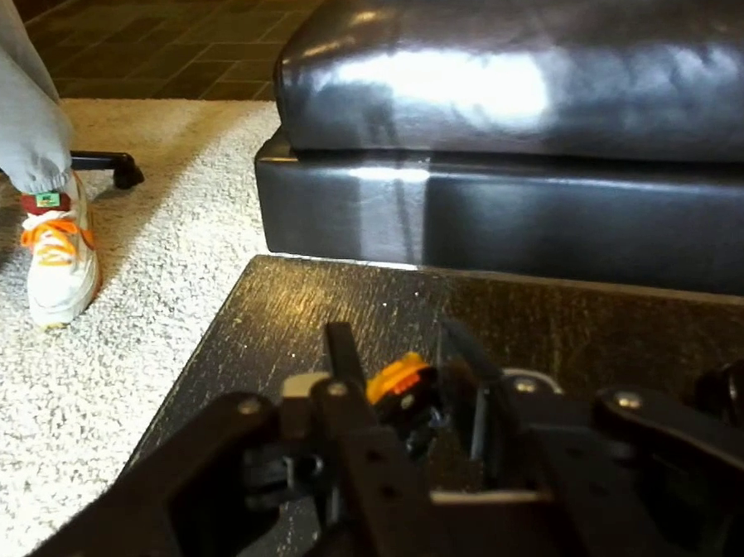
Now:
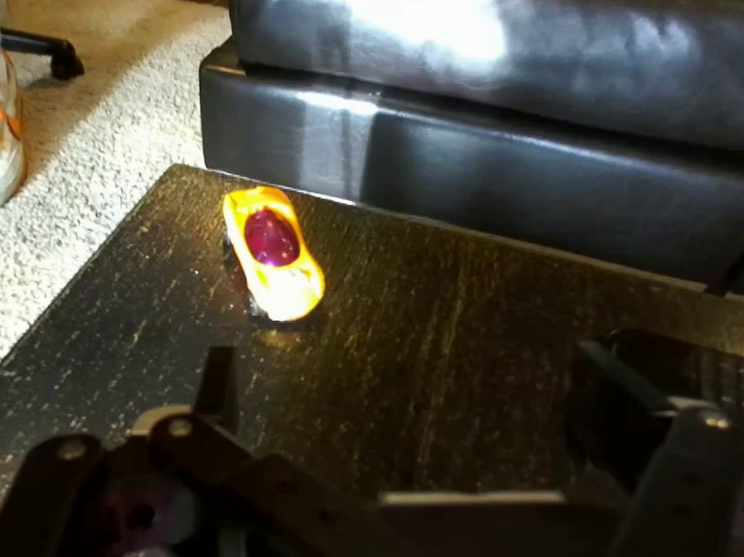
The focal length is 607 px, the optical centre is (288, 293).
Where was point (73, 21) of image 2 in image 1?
[128, 134]
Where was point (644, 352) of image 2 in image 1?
out of view
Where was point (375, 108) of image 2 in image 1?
[427, 174]
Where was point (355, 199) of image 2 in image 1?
[419, 263]
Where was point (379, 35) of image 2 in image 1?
[421, 106]
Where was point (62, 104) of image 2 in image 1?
[127, 211]
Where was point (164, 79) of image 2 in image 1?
[217, 174]
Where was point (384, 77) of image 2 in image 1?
[432, 144]
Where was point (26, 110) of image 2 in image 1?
[96, 221]
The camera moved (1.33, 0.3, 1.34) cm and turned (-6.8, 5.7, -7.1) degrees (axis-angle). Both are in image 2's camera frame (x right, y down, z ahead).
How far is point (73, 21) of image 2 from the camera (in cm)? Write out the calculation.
In image 1: (128, 134)
Lens distortion: small
Corrected for the turn = (128, 134) rotated by (6.8, -5.7, 7.1) degrees = (81, 24)
Shift in x = 81 - 73 = 8 px, too small to triangulate
Depth ≈ 135.3 cm
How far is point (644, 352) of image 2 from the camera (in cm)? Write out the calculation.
In image 1: out of view, so can't triangulate
Depth ≈ 22.3 cm
